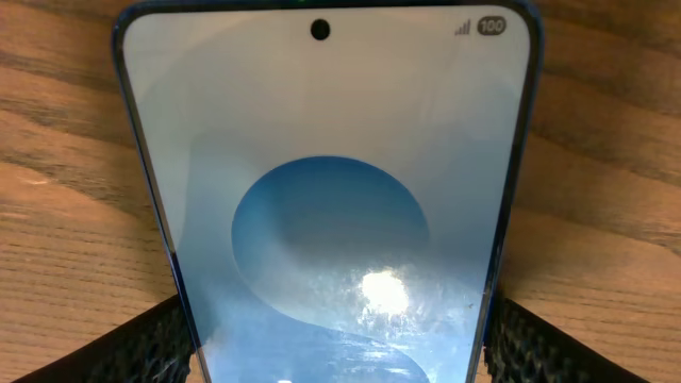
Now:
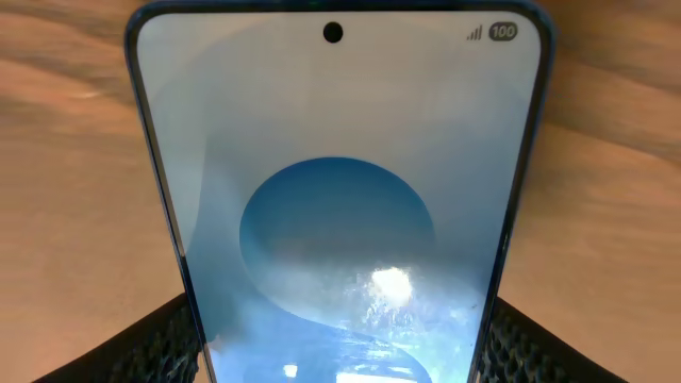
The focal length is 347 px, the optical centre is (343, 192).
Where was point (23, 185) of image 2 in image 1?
out of view
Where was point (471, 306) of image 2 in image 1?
moved
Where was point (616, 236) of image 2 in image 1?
[613, 319]
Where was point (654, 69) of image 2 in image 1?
[658, 161]
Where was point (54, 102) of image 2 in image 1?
[3, 188]
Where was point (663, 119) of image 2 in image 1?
[666, 210]
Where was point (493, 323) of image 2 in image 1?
on the gripper
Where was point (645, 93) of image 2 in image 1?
[647, 184]
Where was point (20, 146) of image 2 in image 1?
out of view
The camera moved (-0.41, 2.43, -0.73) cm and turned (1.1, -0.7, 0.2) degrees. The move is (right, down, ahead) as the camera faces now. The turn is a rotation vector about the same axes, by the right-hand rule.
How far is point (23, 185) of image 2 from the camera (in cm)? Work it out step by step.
Same point in image 1: out of view, so can't triangulate
Depth ≈ 9.9 cm
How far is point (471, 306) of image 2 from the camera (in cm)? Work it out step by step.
Same point in image 1: it moved, so can't triangulate
Depth ≈ 8.4 cm
